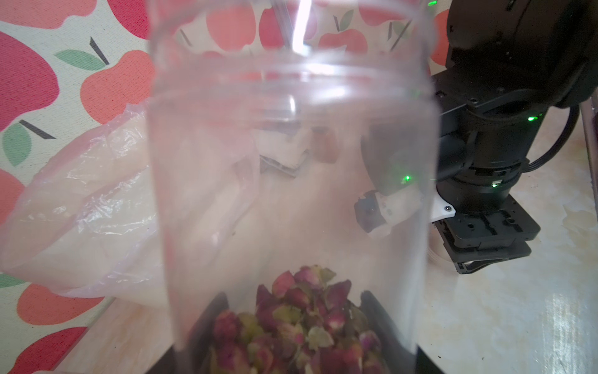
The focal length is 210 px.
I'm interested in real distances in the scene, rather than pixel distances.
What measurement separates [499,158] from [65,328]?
0.763 m

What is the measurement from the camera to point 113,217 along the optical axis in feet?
0.573

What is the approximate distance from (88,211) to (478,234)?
1.065 feet

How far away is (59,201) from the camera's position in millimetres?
266

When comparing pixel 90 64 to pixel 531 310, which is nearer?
pixel 531 310

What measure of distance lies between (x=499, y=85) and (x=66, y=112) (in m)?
0.630

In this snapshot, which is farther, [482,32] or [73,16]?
[73,16]

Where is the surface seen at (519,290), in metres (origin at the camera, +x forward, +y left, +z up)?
(0.249, -0.268, -0.120)

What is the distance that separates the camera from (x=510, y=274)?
0.262m

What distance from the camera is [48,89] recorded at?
379mm

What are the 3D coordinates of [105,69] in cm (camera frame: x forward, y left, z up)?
(43.2, 39.3, 22.1)

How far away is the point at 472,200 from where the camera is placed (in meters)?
0.177

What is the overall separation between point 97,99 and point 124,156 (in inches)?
8.67

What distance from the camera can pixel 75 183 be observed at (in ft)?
0.917

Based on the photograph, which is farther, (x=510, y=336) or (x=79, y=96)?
(x=79, y=96)

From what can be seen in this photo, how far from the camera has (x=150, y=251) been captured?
0.189 metres

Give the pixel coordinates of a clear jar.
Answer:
(291,168)

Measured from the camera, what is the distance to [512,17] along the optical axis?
0.393 ft
